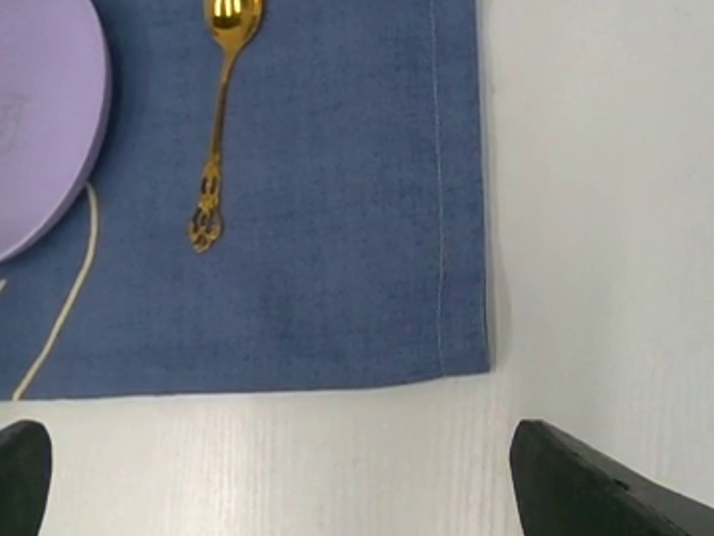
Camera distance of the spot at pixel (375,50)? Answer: Around 39.5 cm.
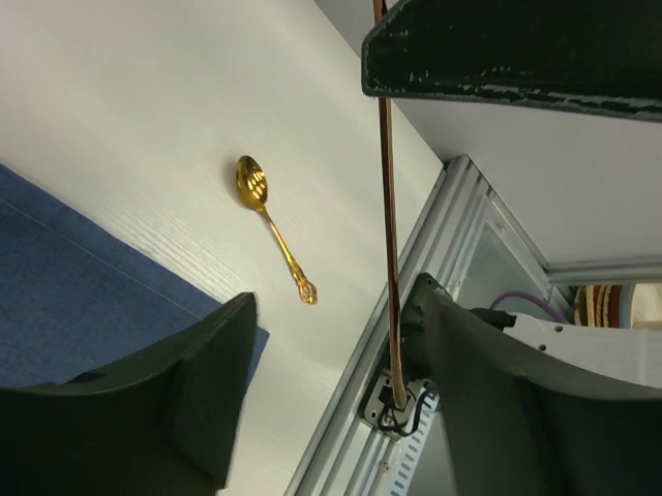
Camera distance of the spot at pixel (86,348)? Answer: Around 29.5 cm.
